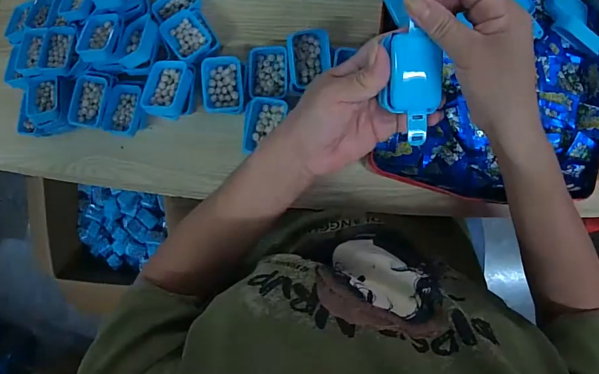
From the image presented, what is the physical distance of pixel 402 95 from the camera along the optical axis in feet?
0.901

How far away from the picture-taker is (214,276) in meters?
0.361

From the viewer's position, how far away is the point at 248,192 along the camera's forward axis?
12.95 inches

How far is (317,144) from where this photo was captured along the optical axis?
305 mm

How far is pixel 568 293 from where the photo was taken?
0.910 feet

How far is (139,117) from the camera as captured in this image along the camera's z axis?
16.86 inches

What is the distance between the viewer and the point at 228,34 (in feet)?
1.492

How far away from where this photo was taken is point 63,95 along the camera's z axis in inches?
16.51

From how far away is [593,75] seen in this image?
34.3cm
